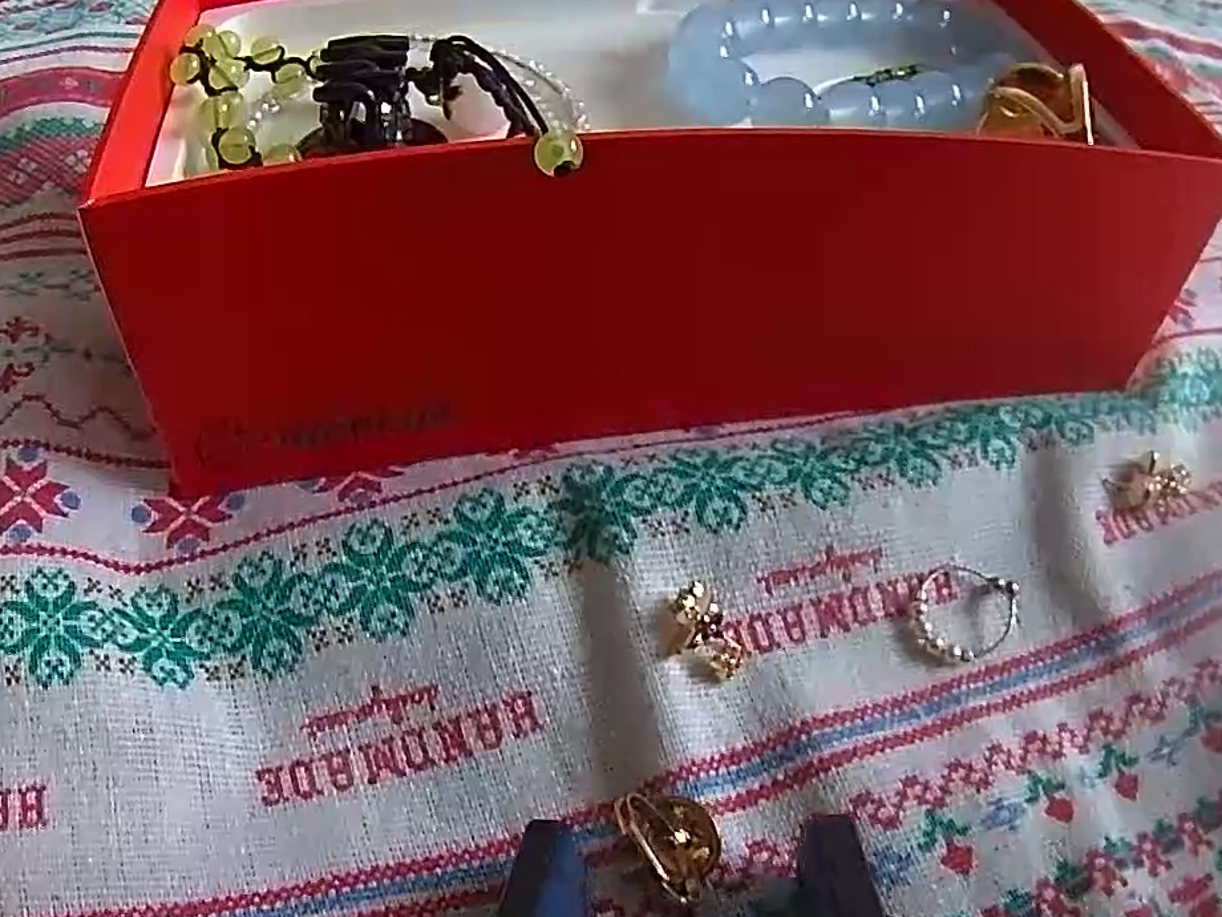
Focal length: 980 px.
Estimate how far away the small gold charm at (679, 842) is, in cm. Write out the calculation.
Real size ≈ 1.4 cm
Endpoints: (642, 792), (706, 878)
Size in the image = √((706 − 642)² + (878 − 792)²) = 107 px
Distance = focal length × real size ÷ size in the image = 980 × 1.4 ÷ 107 = 12.8 cm
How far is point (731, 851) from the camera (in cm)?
12.6
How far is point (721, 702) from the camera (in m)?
0.14
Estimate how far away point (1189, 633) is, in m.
0.16
